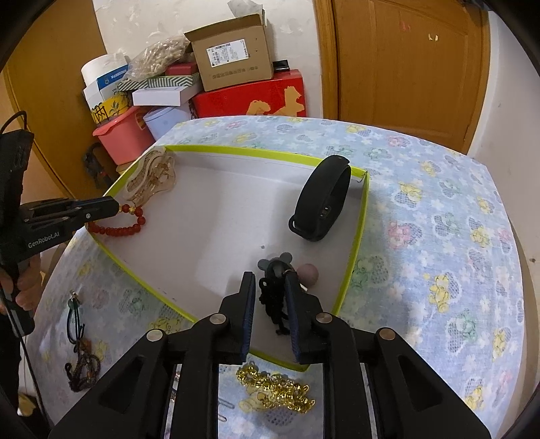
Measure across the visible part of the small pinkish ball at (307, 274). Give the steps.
Physical size ~ 1.6 cm
Endpoints: (304, 263), (312, 287)
Size in the image = sqrt((312 - 304)**2 + (287 - 263)**2) = 25 px
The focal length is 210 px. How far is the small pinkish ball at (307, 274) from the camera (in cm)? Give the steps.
Depth = focal length * physical size / size in the image = 210 * 1.6 / 25 = 13.4 cm
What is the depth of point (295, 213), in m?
0.13
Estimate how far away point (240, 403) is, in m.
0.09
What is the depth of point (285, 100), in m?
0.62
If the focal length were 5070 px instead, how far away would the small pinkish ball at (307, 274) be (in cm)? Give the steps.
Depth = focal length * physical size / size in the image = 5070 * 1.6 / 25 = 324.5 cm
